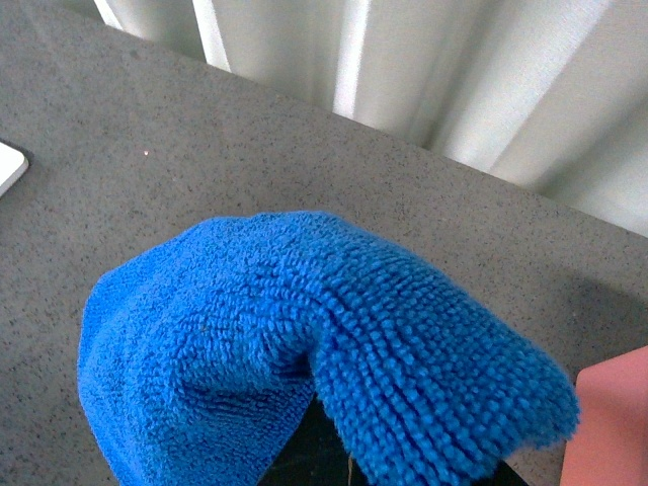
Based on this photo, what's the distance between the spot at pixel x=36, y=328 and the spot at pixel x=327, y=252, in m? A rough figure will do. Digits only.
0.36
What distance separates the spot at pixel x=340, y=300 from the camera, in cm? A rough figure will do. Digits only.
7
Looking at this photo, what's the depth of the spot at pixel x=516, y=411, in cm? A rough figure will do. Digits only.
6
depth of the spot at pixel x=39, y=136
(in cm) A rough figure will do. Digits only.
42
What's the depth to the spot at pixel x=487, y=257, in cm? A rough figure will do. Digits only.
39
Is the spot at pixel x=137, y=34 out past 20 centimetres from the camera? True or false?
True
